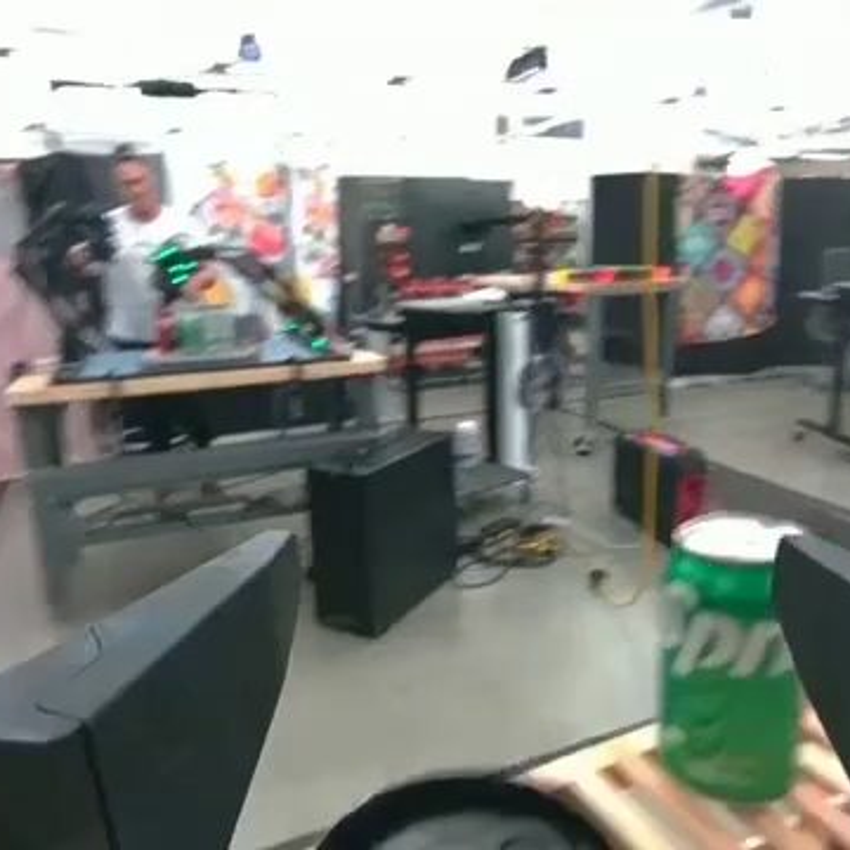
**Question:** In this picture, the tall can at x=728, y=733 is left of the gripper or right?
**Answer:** Right, judging by the image.

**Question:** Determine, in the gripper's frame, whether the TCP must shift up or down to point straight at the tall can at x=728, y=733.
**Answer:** You'd move down.

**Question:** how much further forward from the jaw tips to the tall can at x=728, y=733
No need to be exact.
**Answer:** Approx. 0.17 m.

